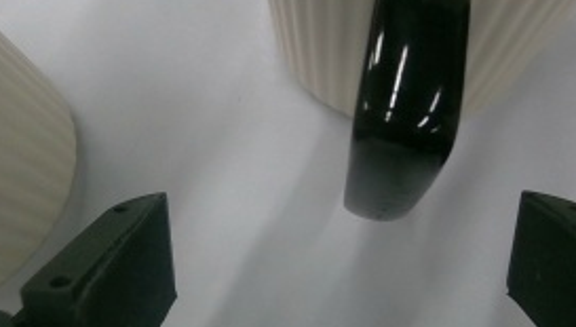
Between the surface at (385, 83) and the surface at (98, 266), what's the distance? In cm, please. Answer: 5.0 cm.
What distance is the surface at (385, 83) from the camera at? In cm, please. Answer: 6.4 cm.
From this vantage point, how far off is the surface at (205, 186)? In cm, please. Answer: 14.6 cm.
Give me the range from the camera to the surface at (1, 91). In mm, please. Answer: 110 mm.
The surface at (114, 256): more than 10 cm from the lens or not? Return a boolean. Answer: False
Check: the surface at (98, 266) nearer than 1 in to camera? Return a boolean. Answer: False
